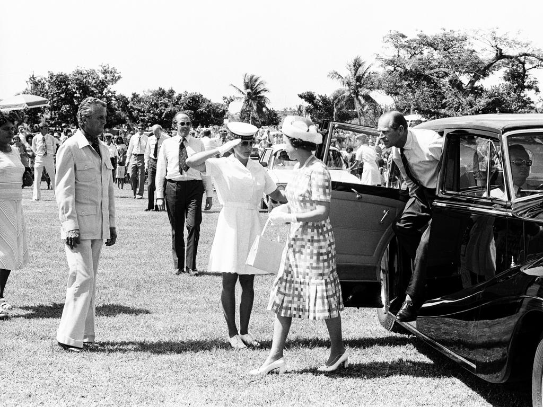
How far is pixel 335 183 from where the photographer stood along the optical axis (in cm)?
587

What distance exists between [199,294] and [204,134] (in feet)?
42.4

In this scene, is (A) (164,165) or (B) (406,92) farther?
(B) (406,92)

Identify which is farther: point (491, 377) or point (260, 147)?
point (260, 147)

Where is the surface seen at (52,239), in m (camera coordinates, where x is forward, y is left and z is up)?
(12.37, 4.25, -0.71)

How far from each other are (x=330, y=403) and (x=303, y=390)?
0.30 m

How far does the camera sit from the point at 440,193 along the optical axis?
212 inches

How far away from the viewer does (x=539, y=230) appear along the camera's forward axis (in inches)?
161

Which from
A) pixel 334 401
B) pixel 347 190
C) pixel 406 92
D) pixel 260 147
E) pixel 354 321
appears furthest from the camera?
pixel 406 92

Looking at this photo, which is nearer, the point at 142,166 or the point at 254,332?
the point at 254,332

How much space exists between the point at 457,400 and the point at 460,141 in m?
2.10

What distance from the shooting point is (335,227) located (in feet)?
19.6

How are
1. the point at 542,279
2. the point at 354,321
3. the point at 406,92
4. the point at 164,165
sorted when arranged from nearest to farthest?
the point at 542,279
the point at 354,321
the point at 164,165
the point at 406,92

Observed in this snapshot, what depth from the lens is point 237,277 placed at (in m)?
6.38

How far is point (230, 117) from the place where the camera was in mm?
6742

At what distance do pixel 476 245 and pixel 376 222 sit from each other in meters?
1.40

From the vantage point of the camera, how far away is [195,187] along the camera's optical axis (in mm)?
9492

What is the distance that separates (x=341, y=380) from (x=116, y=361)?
196 cm

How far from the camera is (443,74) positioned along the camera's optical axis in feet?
160

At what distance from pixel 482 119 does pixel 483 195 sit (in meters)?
0.71

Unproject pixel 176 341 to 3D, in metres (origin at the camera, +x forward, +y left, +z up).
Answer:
(6.23, 0.93, -1.35)

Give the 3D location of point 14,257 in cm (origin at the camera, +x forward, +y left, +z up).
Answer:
(706, 286, -60)

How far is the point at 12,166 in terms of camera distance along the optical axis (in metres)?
7.20
